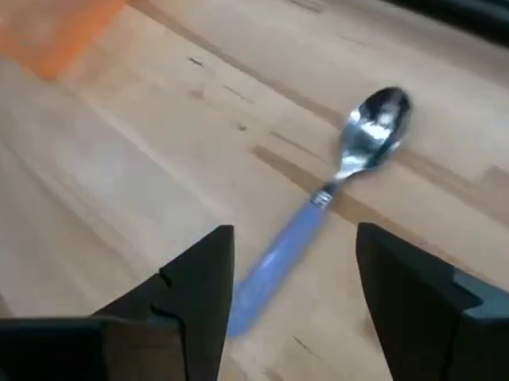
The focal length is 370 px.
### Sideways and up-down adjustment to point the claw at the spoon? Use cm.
right by 5.3 cm and up by 1.0 cm

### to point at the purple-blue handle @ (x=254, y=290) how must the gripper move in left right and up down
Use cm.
left by 1.5 cm and down by 7.3 cm

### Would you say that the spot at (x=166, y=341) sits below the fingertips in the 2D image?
yes

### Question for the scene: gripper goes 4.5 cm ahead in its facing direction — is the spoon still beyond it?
yes

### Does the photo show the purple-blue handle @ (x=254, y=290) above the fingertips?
no

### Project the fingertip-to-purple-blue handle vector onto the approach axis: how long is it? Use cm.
around 7.0 cm

